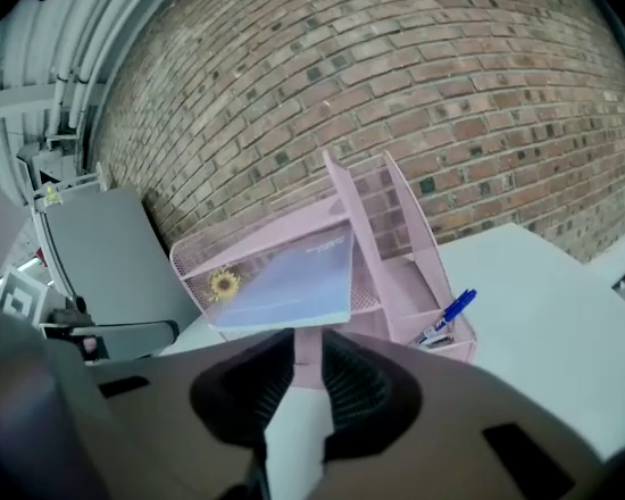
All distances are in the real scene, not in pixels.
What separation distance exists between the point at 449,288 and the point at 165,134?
42.29 inches

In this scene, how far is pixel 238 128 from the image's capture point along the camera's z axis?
463 millimetres

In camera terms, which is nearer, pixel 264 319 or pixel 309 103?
pixel 264 319

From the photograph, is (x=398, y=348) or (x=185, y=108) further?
(x=185, y=108)

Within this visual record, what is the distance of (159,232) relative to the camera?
0.79 metres

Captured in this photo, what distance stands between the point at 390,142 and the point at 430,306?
1.323ft

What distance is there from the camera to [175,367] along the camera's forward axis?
4.8cm

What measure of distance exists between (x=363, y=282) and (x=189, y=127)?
814 mm

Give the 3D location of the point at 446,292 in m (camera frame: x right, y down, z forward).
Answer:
(0.191, 0.062, 0.208)

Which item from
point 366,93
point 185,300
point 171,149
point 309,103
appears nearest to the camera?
point 366,93

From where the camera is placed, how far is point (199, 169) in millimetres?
561

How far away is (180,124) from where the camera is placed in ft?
1.62

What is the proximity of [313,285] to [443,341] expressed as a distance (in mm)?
199

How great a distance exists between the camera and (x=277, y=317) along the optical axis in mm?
161

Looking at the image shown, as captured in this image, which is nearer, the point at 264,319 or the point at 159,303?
the point at 264,319

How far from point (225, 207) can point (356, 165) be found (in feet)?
1.61

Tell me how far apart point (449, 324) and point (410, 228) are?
8.88 inches

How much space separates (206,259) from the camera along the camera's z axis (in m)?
0.23

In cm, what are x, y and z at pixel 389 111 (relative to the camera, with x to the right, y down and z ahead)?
(20.4, -35.8, 35.1)

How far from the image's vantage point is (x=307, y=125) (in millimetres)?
418

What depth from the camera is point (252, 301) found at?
0.22 meters

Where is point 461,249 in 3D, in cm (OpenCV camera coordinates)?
(40.4, 0.1, 38.0)

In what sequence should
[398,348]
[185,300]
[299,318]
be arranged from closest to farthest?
[398,348] → [299,318] → [185,300]
